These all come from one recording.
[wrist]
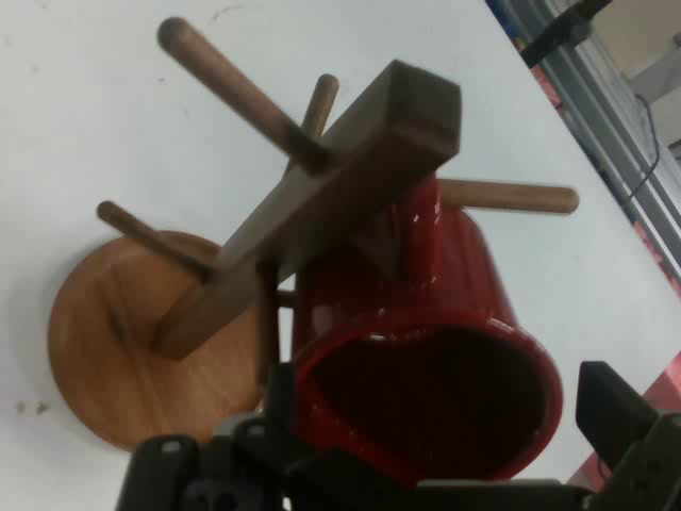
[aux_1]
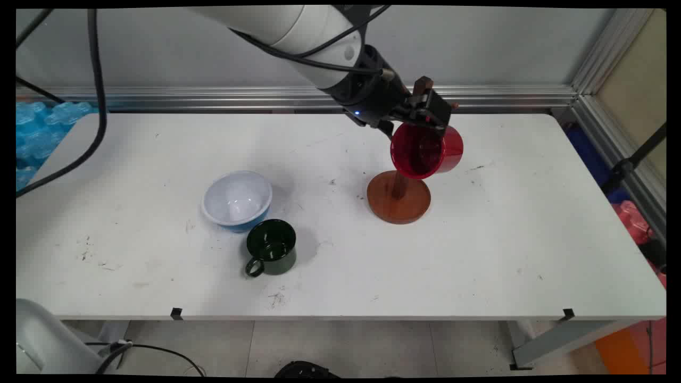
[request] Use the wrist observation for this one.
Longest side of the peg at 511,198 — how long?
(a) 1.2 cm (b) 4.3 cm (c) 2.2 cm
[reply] b
